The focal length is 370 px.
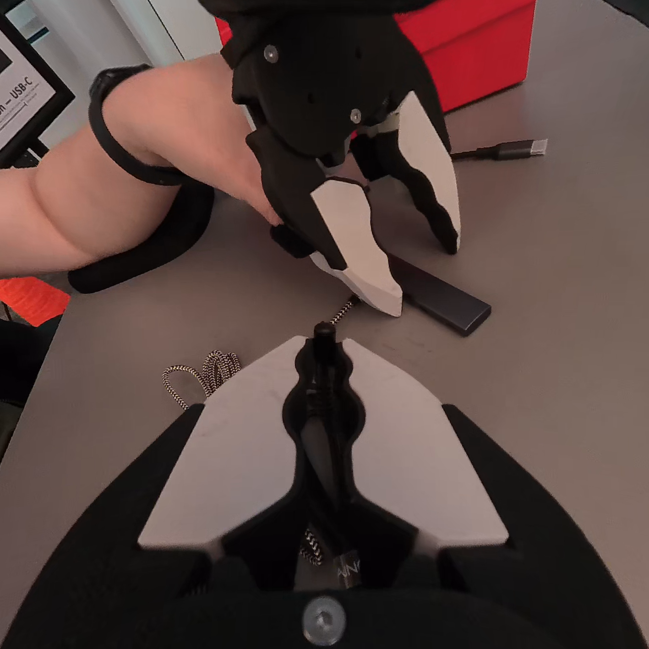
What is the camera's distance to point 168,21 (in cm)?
235.0

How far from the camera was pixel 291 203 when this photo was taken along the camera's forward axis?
174mm

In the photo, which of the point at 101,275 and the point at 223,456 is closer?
the point at 223,456

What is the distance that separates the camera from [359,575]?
153 millimetres

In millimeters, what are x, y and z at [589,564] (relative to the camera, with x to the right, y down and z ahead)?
(44, 40, 56)

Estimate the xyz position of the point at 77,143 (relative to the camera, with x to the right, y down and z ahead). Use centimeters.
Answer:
(-19.6, -14.0, 31.5)

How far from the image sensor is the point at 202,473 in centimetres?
7.4

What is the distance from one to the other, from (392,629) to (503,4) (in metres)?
0.359

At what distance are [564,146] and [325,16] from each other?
0.187 metres

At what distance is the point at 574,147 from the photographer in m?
0.256

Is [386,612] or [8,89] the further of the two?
[8,89]

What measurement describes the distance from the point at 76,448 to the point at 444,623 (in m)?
0.322

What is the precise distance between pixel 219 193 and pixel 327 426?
1.055 feet

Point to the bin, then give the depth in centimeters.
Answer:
(475, 34), 28.7 centimeters

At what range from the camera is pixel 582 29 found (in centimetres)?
32.6

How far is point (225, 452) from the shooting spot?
0.079m

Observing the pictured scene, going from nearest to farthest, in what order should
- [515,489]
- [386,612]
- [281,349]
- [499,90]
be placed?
1. [386,612]
2. [515,489]
3. [281,349]
4. [499,90]

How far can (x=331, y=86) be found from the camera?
169 millimetres
